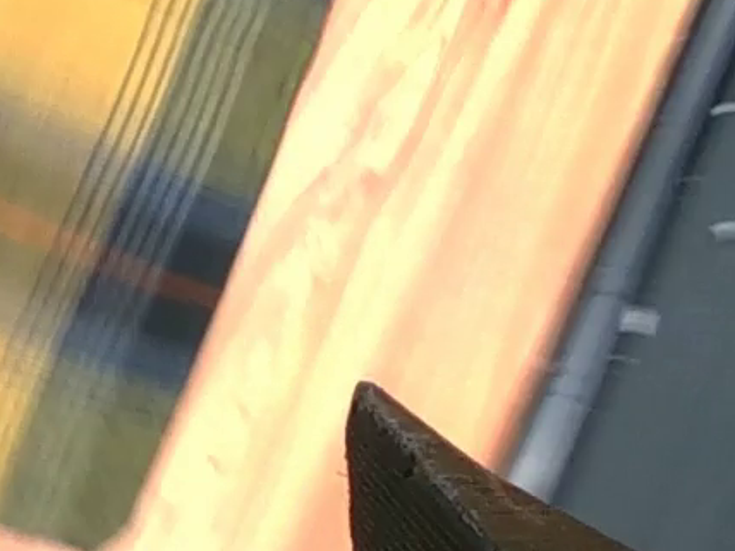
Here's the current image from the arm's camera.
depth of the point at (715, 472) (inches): 14.8
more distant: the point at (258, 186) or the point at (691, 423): point at (691, 423)
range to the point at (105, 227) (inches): 10.7
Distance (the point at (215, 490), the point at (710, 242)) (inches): 6.9
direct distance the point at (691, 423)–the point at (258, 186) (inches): 6.4
